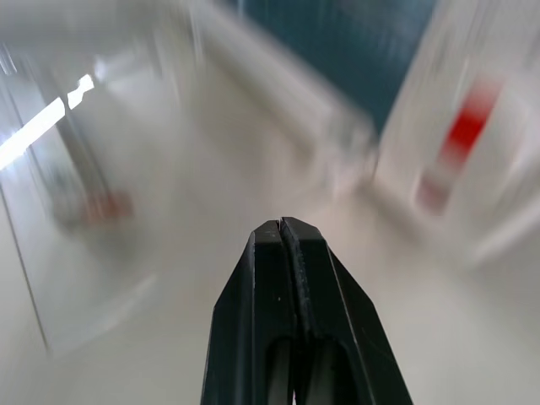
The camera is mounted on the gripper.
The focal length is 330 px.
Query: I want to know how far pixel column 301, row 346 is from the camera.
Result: approx. 5.8 cm
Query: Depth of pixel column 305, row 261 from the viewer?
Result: approx. 6.8 cm
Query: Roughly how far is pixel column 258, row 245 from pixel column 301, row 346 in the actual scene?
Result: approx. 2.3 cm
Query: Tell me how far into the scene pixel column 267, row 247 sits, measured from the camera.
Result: approx. 7.3 cm
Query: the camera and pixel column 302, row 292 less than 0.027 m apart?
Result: no
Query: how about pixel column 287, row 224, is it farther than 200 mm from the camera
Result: no
